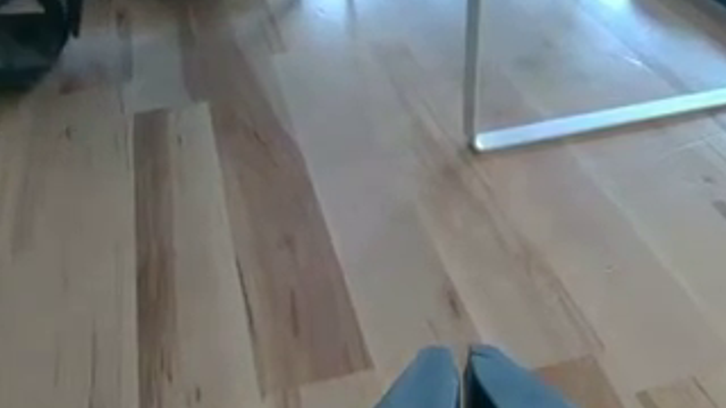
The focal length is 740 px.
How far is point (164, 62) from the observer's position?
0.50 meters

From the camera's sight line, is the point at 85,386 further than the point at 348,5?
No

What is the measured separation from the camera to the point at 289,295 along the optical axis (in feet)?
1.02

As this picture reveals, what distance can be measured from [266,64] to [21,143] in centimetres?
15.4

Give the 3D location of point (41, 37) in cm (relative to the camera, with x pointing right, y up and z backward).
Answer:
(-21.0, 10.9, -49.8)

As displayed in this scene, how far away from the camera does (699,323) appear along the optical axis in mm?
285

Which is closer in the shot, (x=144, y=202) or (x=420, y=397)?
(x=420, y=397)

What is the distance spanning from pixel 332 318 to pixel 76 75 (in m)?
0.28

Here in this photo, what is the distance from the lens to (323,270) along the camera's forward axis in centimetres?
32.4

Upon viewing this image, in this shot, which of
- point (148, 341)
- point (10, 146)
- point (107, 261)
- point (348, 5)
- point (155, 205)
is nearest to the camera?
point (148, 341)

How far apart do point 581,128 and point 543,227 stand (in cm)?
8.9

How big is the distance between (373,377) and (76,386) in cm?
11.3

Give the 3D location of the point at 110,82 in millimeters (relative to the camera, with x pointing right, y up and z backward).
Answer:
(-159, 76, -477)

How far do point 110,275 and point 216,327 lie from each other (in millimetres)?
63

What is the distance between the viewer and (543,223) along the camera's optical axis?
340mm

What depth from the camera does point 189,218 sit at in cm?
36.0

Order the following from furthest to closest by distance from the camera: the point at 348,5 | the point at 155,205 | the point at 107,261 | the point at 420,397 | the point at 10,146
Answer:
the point at 348,5 → the point at 10,146 → the point at 155,205 → the point at 107,261 → the point at 420,397

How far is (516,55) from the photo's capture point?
1.557 ft

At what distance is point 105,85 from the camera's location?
0.47 meters

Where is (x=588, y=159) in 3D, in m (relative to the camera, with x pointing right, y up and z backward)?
(0.117, 0.023, -0.378)

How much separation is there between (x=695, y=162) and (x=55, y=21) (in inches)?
15.79

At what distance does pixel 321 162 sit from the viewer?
15.38 inches

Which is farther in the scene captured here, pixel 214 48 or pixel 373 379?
pixel 214 48
